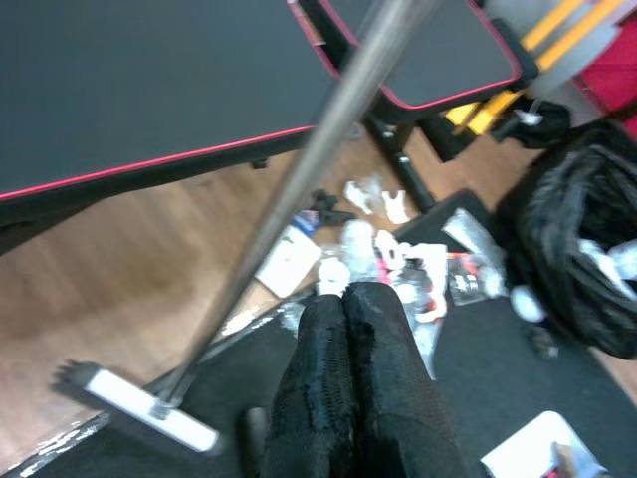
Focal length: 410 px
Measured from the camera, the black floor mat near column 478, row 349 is 90 centimetres away.
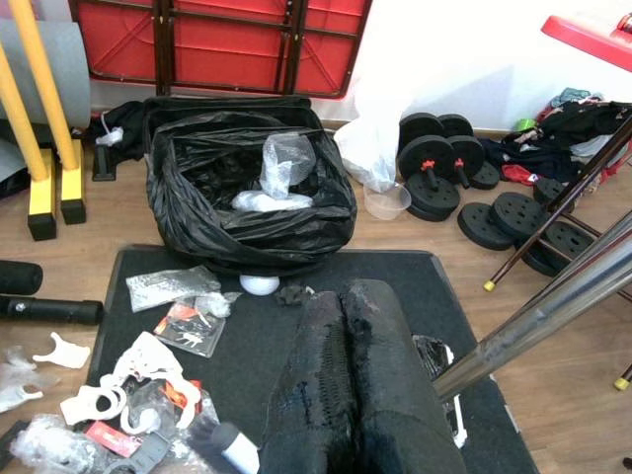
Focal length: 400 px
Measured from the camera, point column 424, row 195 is 127 centimetres away.
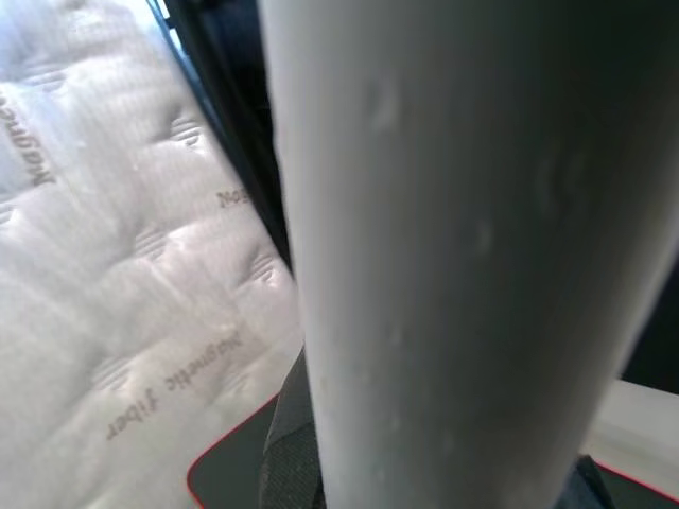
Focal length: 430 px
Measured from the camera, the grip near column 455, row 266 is 6 centimetres away.
